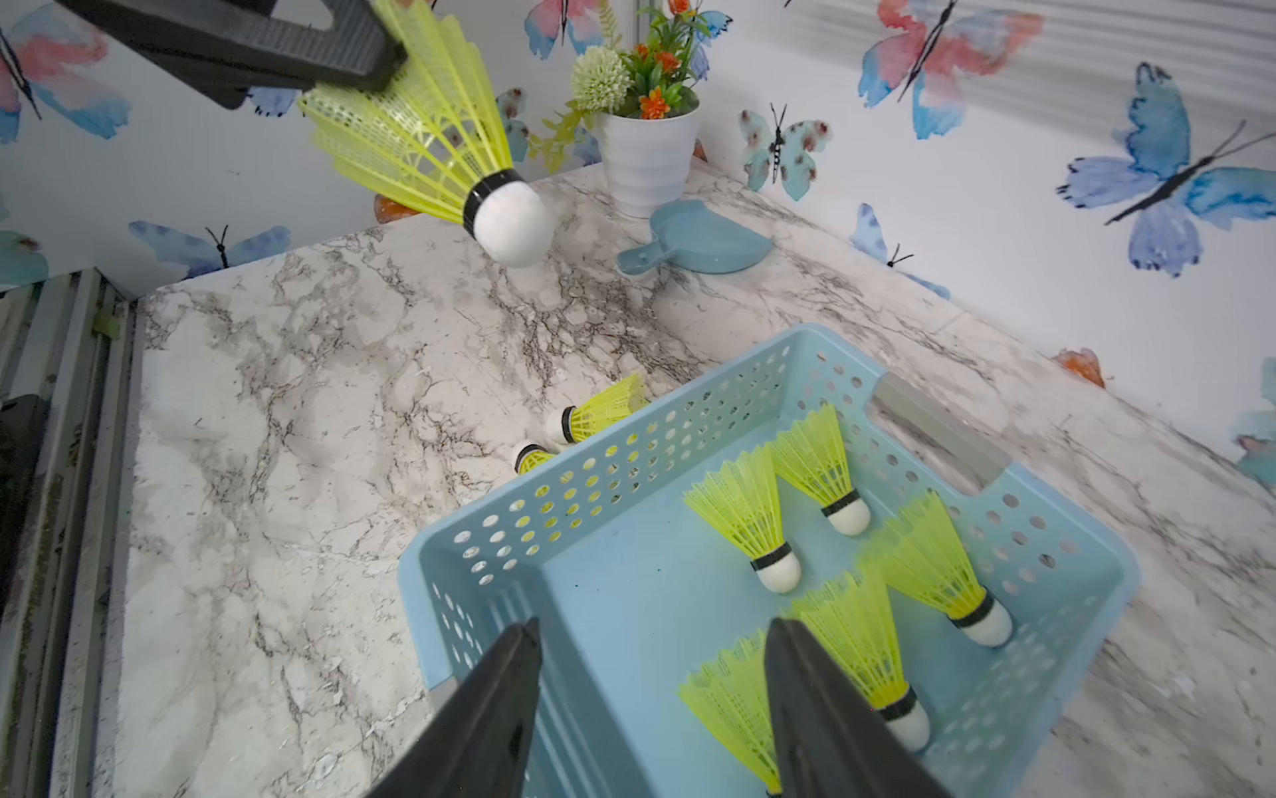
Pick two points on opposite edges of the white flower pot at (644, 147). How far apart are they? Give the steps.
Actual span ≈ 10.4 cm
Edge pixels: (603, 167), (690, 161)
Apparent span = √((690 - 603)² + (167 - 161)²) = 87 px
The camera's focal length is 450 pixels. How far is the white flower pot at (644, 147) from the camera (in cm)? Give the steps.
Distance = focal length · actual span / apparent span = 450 · 10.4 / 87 = 53.8 cm
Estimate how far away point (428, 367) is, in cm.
40.4
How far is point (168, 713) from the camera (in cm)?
23.7
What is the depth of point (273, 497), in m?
0.319
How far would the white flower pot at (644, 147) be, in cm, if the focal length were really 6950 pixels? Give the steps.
Distance = focal length · actual span / apparent span = 6950 · 10.4 / 87 = 830.8 cm
